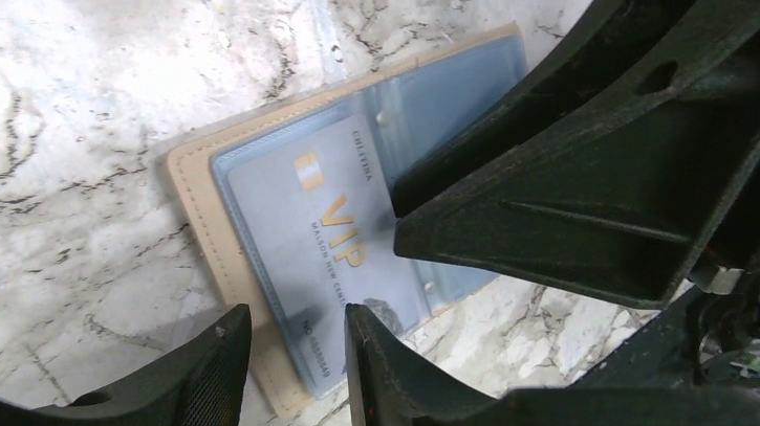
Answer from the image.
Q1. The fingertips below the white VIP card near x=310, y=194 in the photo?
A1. Yes.

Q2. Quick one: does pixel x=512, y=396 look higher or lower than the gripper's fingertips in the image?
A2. Lower.

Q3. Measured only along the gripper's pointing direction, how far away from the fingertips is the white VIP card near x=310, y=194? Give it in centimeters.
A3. 3.5 centimeters.

